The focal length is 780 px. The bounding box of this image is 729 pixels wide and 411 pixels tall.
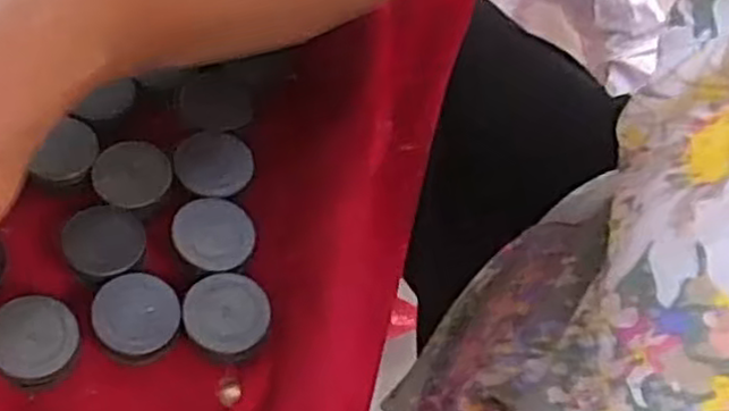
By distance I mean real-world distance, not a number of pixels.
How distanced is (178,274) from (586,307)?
16.7 centimetres

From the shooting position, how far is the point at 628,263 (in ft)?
0.977

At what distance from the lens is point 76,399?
0.274 meters

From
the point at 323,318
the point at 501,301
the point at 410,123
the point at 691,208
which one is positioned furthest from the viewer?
the point at 410,123

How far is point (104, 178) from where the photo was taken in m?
0.312

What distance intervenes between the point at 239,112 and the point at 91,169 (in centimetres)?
7.0

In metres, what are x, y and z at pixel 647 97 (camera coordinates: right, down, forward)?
(0.098, -0.038, 0.307)

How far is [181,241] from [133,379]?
0.057m

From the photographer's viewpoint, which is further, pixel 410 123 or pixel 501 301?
pixel 410 123

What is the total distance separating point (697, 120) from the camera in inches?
11.83

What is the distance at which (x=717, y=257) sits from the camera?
26.8cm

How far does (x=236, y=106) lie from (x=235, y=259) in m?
0.078

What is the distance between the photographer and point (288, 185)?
33.7 centimetres

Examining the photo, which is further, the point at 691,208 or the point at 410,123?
the point at 410,123

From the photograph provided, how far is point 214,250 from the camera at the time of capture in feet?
0.994

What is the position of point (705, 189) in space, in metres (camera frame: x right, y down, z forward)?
(0.105, -0.005, 0.276)

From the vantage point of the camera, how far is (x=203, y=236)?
11.99 inches

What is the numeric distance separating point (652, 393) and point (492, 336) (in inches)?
5.07

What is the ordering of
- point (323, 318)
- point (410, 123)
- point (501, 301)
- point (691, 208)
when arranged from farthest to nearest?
point (410, 123) → point (501, 301) → point (323, 318) → point (691, 208)

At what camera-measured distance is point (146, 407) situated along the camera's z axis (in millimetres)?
277

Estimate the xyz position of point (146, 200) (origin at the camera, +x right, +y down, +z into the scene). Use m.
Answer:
(-0.090, -0.002, 0.313)

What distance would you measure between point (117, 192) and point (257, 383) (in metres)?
0.097
